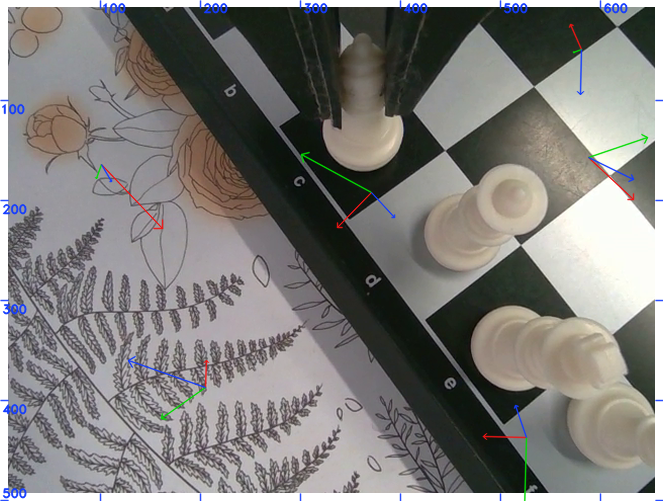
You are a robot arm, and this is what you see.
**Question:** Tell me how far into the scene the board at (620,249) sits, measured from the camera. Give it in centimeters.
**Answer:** About 10.7 cm.

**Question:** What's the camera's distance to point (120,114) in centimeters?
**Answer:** About 13.7 cm from the camera.

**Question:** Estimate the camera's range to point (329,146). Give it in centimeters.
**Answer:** It's about 11.0 cm away.

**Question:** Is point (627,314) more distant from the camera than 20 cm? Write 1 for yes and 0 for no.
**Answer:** 0

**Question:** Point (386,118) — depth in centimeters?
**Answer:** That's 10.5 cm.

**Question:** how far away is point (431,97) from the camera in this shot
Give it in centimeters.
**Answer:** The depth is 11.5 cm.

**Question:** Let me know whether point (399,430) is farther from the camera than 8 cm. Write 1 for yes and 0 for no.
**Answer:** 1

